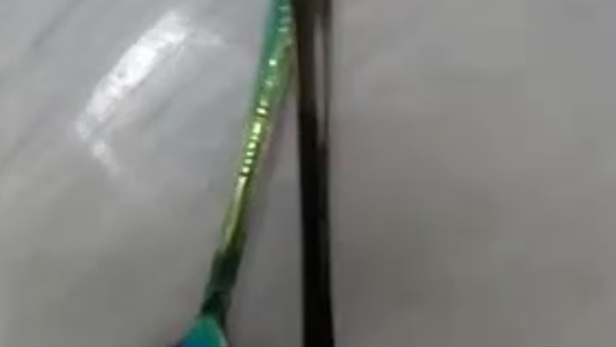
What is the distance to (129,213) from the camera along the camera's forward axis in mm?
138

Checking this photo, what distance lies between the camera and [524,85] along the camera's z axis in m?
0.132

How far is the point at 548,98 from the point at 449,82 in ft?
0.061

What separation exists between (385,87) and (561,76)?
0.107 feet

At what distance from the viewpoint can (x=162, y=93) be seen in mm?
138

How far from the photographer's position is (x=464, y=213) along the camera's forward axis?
5.17 inches

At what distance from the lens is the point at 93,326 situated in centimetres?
13.7

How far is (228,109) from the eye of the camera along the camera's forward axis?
0.454 feet

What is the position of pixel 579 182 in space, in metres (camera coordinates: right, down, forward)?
(0.050, 0.002, 0.132)

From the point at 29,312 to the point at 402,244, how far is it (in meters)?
0.073

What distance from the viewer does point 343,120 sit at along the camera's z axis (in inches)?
5.14

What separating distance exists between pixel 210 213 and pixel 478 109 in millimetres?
54

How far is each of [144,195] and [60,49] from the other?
0.031 metres

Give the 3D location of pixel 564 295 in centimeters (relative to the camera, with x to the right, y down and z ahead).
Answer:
(4.8, 2.3, 13.2)

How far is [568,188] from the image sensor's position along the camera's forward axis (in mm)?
132

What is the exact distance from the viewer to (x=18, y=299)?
0.449 ft

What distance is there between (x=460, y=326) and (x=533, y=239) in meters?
0.021

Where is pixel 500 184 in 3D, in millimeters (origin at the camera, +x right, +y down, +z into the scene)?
(35, 2, 132)
